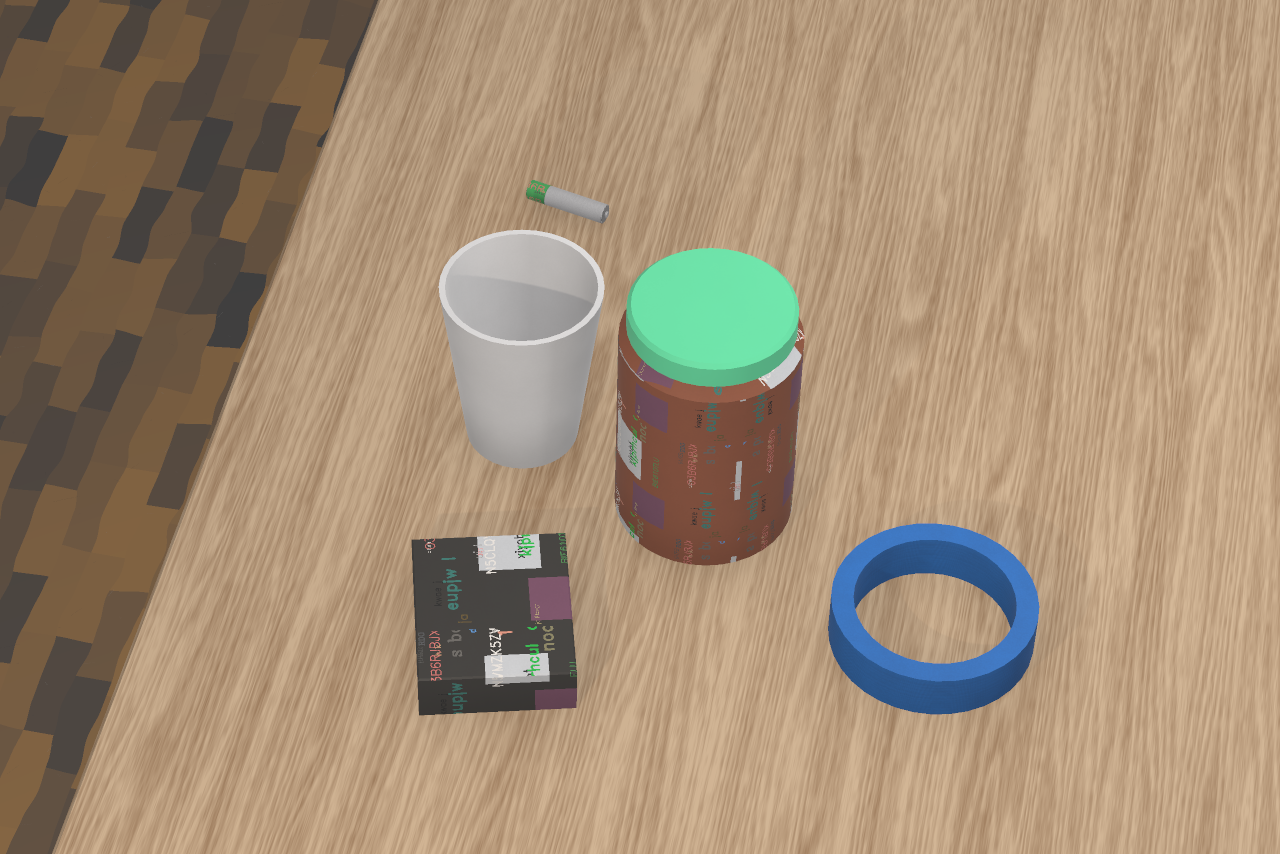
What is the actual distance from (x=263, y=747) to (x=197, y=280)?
158.1 centimetres

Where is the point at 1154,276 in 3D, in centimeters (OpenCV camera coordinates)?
(26.7, -7.8, 182.8)

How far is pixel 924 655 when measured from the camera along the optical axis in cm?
164.9

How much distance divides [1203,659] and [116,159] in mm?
1802

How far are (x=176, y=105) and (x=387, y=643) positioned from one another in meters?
1.735

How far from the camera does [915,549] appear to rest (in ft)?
5.482

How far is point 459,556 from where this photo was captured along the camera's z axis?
165.1cm

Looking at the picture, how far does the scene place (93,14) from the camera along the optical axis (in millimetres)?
3393

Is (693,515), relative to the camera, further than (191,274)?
No

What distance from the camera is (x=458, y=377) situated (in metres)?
1.699

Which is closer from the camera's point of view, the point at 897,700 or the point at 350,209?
the point at 897,700

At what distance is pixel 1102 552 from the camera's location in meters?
1.696

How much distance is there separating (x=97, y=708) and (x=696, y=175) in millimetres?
1100

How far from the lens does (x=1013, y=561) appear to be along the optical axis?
165.9 cm

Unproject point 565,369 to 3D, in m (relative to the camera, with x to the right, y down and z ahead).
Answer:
(-0.035, -0.027, 1.673)

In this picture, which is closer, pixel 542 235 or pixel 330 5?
pixel 542 235

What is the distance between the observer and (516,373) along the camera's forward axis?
166.5 cm

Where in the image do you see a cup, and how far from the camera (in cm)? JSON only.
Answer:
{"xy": [521, 378], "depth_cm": 166.7}
